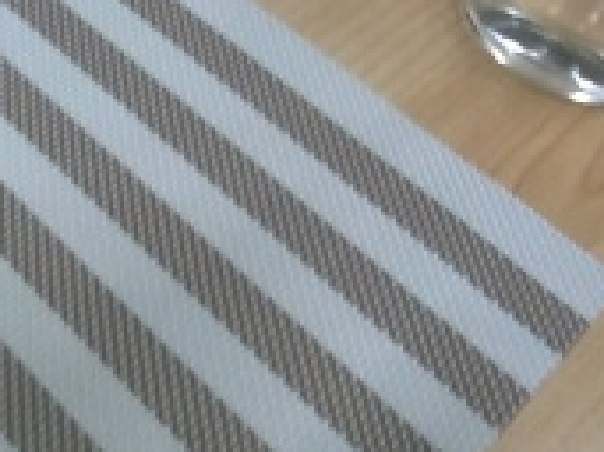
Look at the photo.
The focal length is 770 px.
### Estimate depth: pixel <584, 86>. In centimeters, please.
The range from the camera to pixel <584, 86> is 20.3 cm.

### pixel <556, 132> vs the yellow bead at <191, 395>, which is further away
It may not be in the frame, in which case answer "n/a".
n/a

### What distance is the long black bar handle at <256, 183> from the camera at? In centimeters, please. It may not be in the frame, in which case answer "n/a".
n/a

